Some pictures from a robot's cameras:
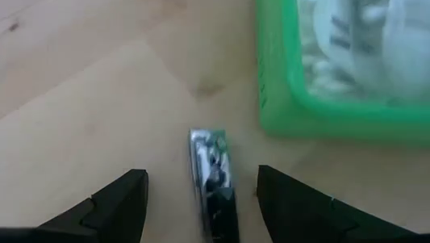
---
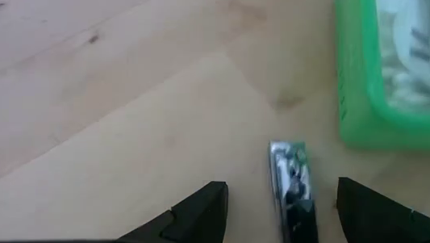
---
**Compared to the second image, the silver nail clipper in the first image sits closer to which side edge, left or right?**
Left.

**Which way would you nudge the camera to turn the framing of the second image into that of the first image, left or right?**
Right.

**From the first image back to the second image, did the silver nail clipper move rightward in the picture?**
Yes.

